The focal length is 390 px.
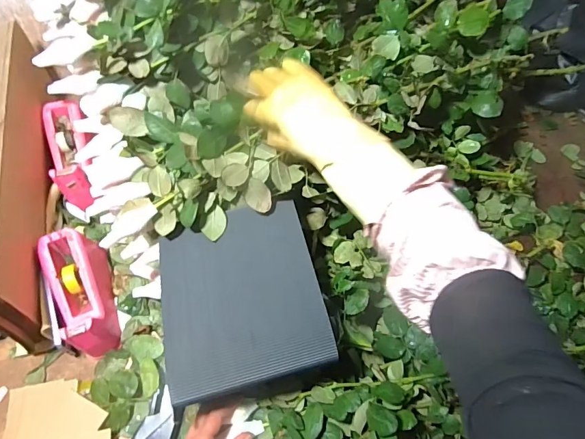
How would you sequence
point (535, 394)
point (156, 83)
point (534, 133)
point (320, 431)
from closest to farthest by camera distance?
point (535, 394) → point (320, 431) → point (156, 83) → point (534, 133)

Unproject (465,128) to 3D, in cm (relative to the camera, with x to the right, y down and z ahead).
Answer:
(32.7, -17.2, 70.9)

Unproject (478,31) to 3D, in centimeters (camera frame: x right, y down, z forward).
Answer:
(29.4, -29.7, 59.3)

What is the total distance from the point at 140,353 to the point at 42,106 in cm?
51.5

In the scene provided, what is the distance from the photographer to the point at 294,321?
19.95 inches

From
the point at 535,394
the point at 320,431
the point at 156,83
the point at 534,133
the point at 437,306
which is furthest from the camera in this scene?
the point at 534,133

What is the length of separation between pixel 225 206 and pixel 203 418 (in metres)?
0.302

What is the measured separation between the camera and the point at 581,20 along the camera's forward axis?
92.9 centimetres

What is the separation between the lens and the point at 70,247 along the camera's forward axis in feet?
2.201

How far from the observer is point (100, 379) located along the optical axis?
2.110 feet

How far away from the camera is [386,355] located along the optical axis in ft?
2.042

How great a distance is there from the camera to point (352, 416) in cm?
54.5

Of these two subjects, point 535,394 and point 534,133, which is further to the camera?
point 534,133

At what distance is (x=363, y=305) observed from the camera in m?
0.578

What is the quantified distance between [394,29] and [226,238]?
0.424 meters

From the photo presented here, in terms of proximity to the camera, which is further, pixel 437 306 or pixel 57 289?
pixel 57 289

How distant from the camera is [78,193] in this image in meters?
0.755

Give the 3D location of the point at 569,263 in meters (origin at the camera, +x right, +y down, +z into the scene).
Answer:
(0.538, 0.086, 0.718)

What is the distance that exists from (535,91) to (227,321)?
3.016 ft

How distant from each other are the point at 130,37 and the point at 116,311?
0.453 meters

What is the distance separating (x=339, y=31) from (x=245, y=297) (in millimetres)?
475

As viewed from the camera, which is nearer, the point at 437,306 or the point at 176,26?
the point at 437,306

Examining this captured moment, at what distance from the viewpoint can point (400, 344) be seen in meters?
0.616
